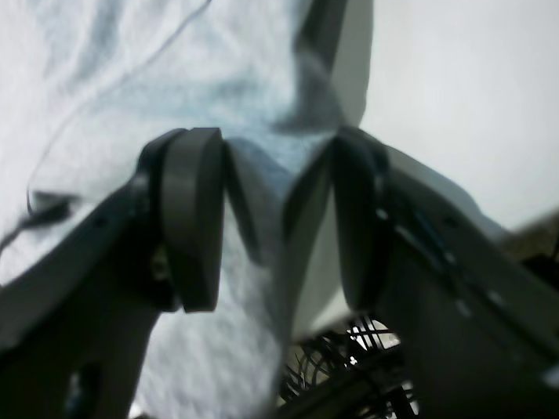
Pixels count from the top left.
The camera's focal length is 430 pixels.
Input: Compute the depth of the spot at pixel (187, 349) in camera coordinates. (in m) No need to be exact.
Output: Its depth is about 0.14 metres.
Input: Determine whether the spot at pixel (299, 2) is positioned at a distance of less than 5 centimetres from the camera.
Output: Nope
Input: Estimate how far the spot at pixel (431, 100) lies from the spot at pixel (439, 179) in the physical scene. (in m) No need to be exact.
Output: Approximately 0.02 metres.
